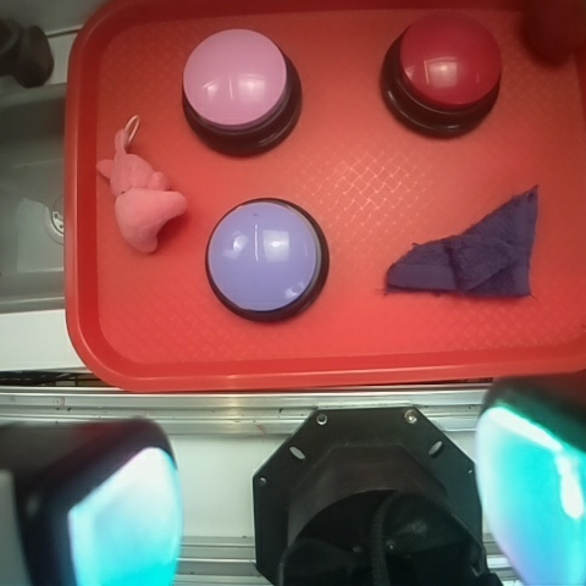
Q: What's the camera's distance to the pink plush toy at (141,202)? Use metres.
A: The depth is 0.259 metres.
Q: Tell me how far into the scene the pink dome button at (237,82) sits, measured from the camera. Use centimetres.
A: About 26.4 centimetres.
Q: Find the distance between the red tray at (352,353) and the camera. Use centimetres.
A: Roughly 29.2 centimetres from the viewpoint.
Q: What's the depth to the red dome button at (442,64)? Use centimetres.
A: That's 26.7 centimetres.
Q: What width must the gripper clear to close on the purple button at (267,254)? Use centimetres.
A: Close to 7.5 centimetres.
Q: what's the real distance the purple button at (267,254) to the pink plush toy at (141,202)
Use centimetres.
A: Best guess: 9.1 centimetres.
